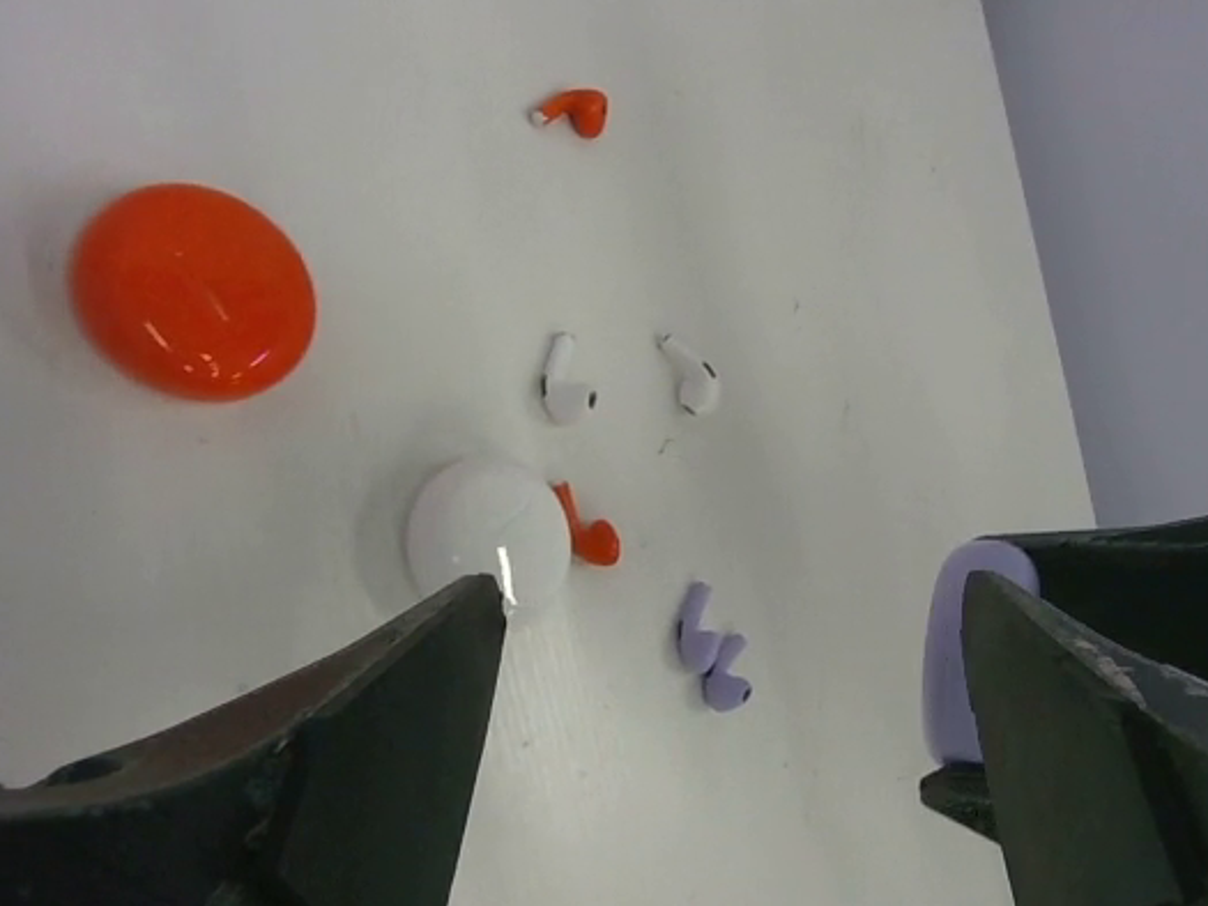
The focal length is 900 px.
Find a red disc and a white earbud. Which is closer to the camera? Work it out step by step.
Red disc: at (192, 290), depth ≈ 19.1 cm
White earbud: at (698, 392), depth ≈ 34.1 cm
Compare the depths: 19.1 < 34.1
Closer to the camera: red disc
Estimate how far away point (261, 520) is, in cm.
21.3
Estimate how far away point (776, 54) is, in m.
0.452
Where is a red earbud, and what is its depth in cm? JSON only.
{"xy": [597, 541], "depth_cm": 28.7}
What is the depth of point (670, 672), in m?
0.316
